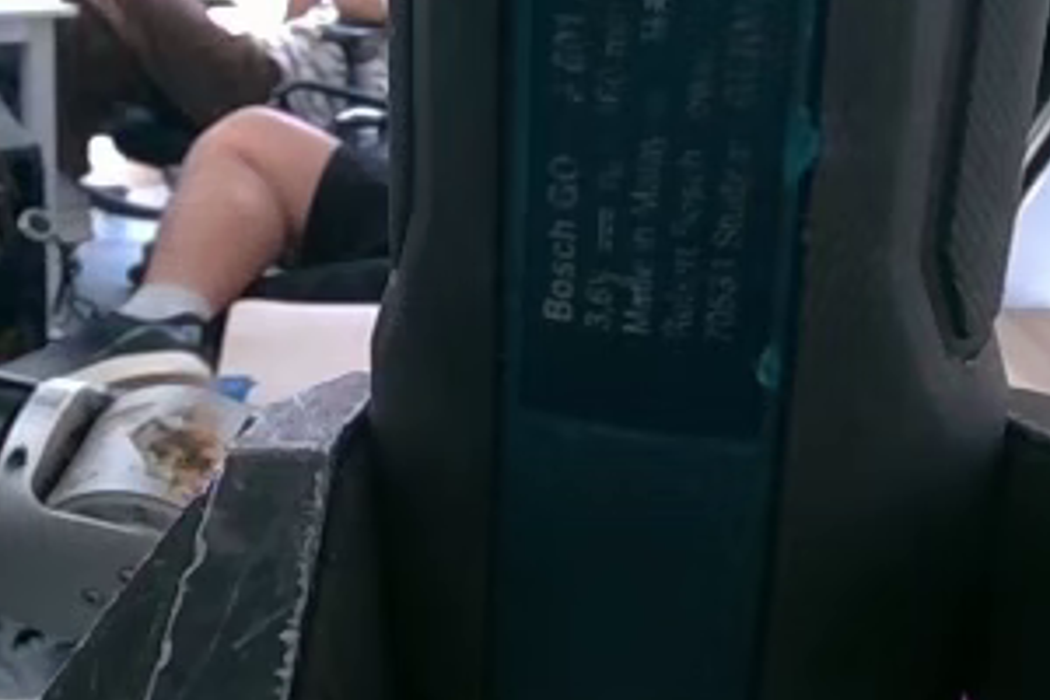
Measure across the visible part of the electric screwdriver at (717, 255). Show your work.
Actual size ≈ 3.2 cm
Edges: (396, 250), (1005, 261)
Size in the image = √((1005 − 396)² + (261 − 250)²) = 609 px
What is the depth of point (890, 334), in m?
0.070
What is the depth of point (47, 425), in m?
0.325
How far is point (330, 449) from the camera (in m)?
0.078
